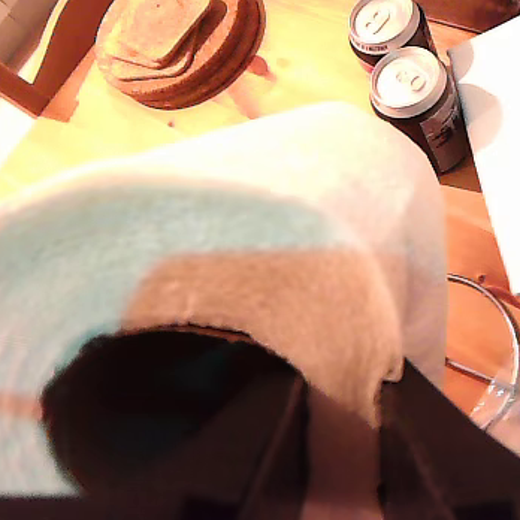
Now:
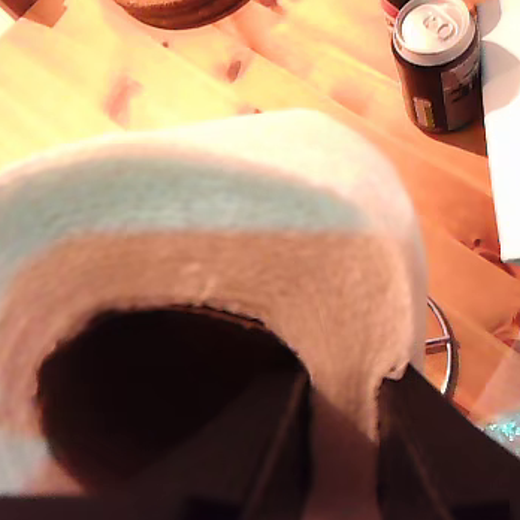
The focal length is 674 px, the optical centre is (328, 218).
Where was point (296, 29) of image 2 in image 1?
[289, 93]
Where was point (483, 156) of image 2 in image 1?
[477, 191]
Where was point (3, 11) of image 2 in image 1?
[23, 112]
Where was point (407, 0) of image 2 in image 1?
[379, 58]
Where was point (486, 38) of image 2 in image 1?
[462, 81]
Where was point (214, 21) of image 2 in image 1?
[213, 96]
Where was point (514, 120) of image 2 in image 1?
[502, 154]
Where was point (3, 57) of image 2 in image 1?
[27, 156]
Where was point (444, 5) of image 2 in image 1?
[414, 58]
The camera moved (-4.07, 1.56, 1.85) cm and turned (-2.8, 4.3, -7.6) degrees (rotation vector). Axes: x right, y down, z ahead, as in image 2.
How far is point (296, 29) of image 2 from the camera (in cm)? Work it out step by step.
Match in image 1: (289, 93)
Lens distortion: small
Corrected for the turn = (289, 93) rotated by (2.8, -4.3, 7.6) degrees = (257, 50)
Disparity in x = 257 - 296 = -39 px
Pixels from centre = 257 - 328 = -71 px
Depth = (focal length × move right - pixels from centre × move ahead) / disparity = (674 × (-4.07) - (-71) × 1.85) / (-39) = (-2743.18 - (-131.35)) / (-39) = -2611.83 / (-39) = 67.0 cm
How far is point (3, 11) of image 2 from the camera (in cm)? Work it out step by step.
Match in image 1: (23, 112)
Lens distortion: small
Corrected for the turn = (23, 112) rotated by (2.8, -4.3, 7.6) degrees = (-24, 28)
Disparity in x = -24 - 3 = -27 px
Pixels from centre = -24 - 328 = -352 px
Depth = (focal length × move right - pixels from centre × move ahead) / disparity = (674 × (-4.07) - (-352) × 1.85) / (-27) = (-2743.18 - (-651.2)) / (-27) = -2091.98 / (-27) = 77.5 cm
